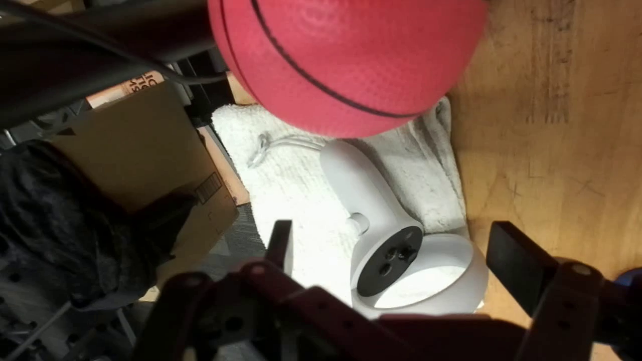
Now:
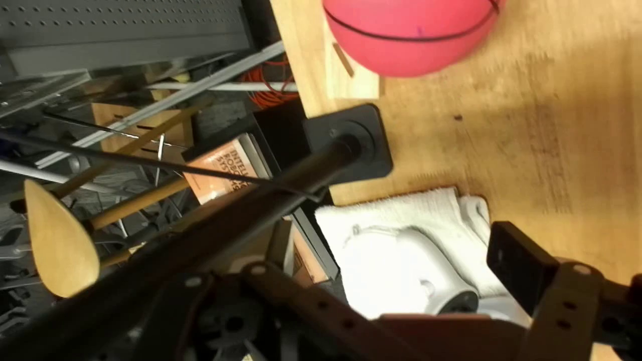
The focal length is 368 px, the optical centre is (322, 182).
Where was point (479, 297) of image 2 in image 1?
[424, 233]
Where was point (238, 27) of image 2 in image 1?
out of view
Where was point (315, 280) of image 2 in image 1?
[237, 201]
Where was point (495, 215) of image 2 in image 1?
[461, 123]
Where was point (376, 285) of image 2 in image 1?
[294, 216]
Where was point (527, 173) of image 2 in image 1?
[517, 59]
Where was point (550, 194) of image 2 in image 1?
[543, 93]
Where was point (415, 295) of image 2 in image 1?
[343, 228]
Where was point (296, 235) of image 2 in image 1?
[214, 152]
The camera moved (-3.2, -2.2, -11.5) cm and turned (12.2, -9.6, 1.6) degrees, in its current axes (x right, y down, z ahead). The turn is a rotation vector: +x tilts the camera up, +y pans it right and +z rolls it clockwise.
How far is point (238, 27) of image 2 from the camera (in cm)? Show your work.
Same point in image 1: out of view, so can't triangulate
Depth ≈ 118.4 cm
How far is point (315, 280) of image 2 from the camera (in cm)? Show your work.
Same point in image 1: (237, 201)
Lens distortion: small
Without the rotation = (237, 201) rotated by (-12.2, 9.6, -1.6) degrees = (300, 282)
Parallax in x = 300 - 315 = -15 px
Pixels from centre = 300 - 322 = -22 px
Depth = (focal length × move right - pixels from centre × move ahead) / parallax = (368 × (-3.2) - (-22) × (-11.5)) / (-15) = (-1177.6 - 253) / (-15) = -1430.6 / (-15) = 95.4 cm
